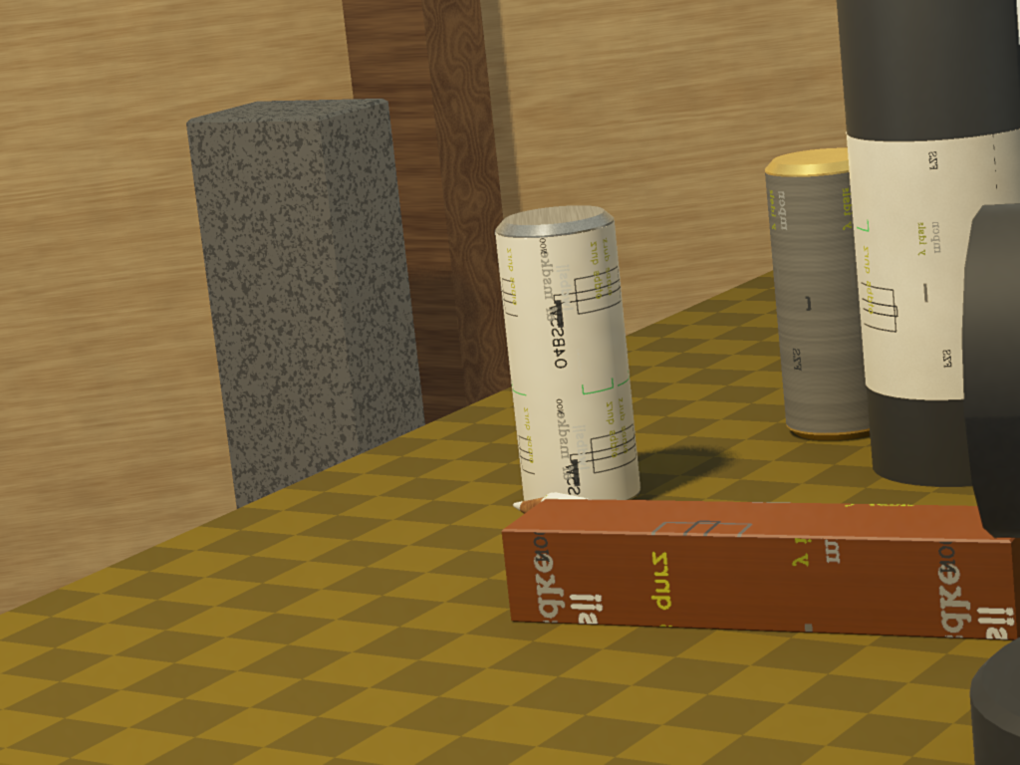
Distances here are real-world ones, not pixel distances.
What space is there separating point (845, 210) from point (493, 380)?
2.299 m

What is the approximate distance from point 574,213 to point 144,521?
2.645m

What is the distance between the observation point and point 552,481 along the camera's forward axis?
1238 mm

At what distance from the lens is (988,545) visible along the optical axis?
3.333 feet

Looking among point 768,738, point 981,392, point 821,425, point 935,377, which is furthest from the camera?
point 821,425

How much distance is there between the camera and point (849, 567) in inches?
40.97

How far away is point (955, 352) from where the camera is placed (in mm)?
1213

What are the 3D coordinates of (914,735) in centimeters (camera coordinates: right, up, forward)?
(13.7, -12.0, 93.9)

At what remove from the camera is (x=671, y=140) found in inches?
148.96

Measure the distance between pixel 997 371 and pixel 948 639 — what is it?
23.5 cm

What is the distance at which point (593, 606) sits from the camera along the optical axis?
1.089 m

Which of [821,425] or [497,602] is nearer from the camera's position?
[497,602]

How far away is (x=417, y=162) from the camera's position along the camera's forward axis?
3488 mm

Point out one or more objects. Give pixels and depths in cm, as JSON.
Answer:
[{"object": "can", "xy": [568, 353], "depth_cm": 122.1}]

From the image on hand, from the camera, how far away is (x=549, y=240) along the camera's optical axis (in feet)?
3.971

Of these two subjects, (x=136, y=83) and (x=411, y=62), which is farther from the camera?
(x=136, y=83)

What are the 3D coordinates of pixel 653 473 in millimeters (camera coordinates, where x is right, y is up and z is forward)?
(68, -43, 1303)

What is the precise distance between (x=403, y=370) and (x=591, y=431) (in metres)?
1.782
